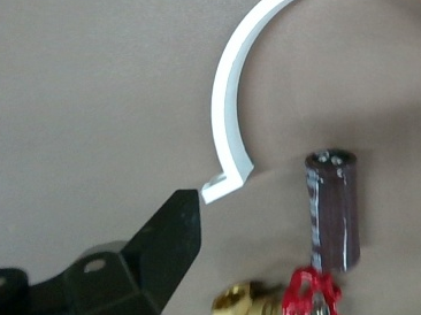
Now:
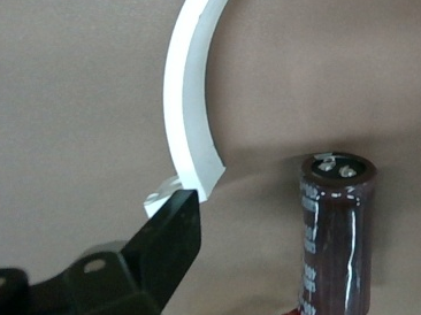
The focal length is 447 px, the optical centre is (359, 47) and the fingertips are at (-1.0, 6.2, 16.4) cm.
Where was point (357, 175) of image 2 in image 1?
[343, 162]
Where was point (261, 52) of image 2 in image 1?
[274, 83]
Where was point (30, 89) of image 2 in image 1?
[117, 119]
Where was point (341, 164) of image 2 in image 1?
[332, 156]
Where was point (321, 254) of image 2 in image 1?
[322, 219]
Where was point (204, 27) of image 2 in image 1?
[235, 69]
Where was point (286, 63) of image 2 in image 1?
[292, 90]
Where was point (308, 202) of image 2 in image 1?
[311, 183]
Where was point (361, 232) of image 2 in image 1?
[350, 201]
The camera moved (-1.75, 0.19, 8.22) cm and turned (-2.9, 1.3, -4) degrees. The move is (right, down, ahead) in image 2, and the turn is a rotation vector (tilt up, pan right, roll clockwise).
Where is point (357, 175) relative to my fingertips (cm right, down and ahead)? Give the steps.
In image 1: (343, 162)
Lens distortion: small
With the camera's turn undone = (343, 162) rotated by (2.9, -1.3, 4) degrees = (326, 137)
Shift in y = 137 − 175 = -38 px
Pixels from centre = 137 − 47 = 90 px
Depth = (focal length × move down − pixels from centre × move ahead) ÷ shift = (447 × 0.19 − 90 × 8.22) ÷ (-38) = (84.93 − 739.8) ÷ (-38) = -654.87 ÷ (-38) = 17.2 cm
Right of the camera = (x − centre x) × depth ÷ focal length = (357 − 359) × 17.2 ÷ 447 = -0.1 cm
Down from the camera = (y − centre y) × depth ÷ focal length = (175 − 47) × 17.2 ÷ 447 = 4.9 cm
Offset = (right, down, depth) − fingertips = (-0.1, 4.9, 17.2) − (-1.0, 6.2, 16.4) = (0.9, -1.3, 0.8) cm
Is that point where the fingertips would close? maybe
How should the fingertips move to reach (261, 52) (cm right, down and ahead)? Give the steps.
In image 1: (274, 83)
Lens distortion: small
With the camera's turn undone = (274, 83) rotated by (2.9, -1.3, 4) degrees = (262, 54)
Shift in y = 54 − 52 = 2 px, too small to triangulate
Depth ≈ 17.9 cm
Right of the camera = (x − centre x) × depth ÷ focal length = (261 − 359) × 17.9 ÷ 447 = -3.9 cm
Down from the camera = (y − centre y) × depth ÷ focal length = (52 − 47) × 17.9 ÷ 447 = 0.2 cm
Offset = (right, down, depth) − fingertips = (-3.9, 0.2, 17.9) − (-1.0, 6.2, 16.4) = (-2.9, -6.0, 1.5) cm
Is that point where the fingertips would close? no
